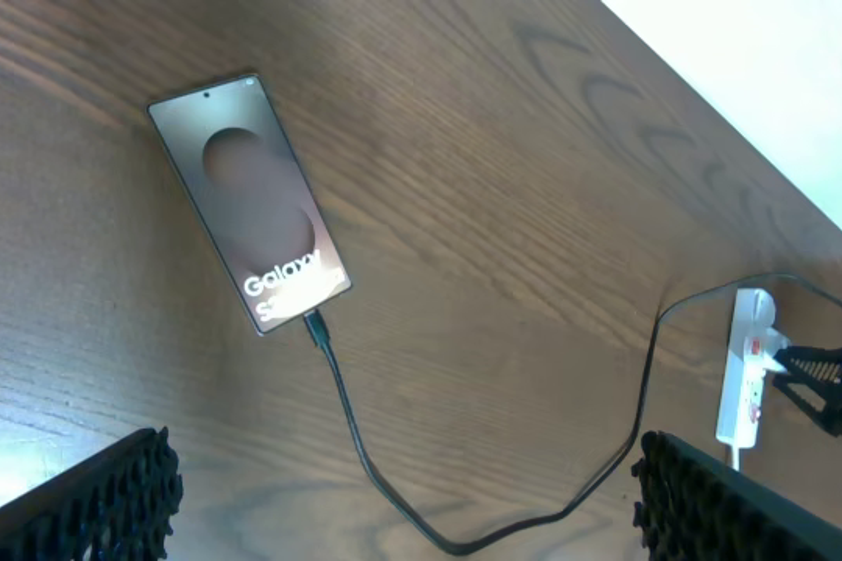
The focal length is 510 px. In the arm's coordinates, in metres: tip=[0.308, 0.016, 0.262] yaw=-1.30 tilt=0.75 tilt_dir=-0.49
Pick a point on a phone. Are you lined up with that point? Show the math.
Phone: at (228, 147)
Where the gripper would land, going straight down: (188, 355)
Offset right in the picture ≈ 0.018 m
Offset up in the picture ≈ 0.136 m
Picture right, in the arm's axes = (cos(yaw), sin(yaw)) = (cos(-1.30), sin(-1.30)) = (0.267, -0.964)
Picture up, in the arm's axes = (-sin(yaw), cos(yaw)) = (0.964, 0.267)
Move = offset right · picture right + offset up · picture up = 0.018 · (0.267, -0.964) + 0.136 · (0.964, 0.267) = (0.136, 0.019) m
Goal = tip + move = (0.308, 0.016) + (0.136, 0.019) = (0.444, 0.035) m
Length of the move = √(0.136² + 0.019²) = 0.137 m
Lined up (within 0.02 m)? 0.137 ≥ 0.02, so no
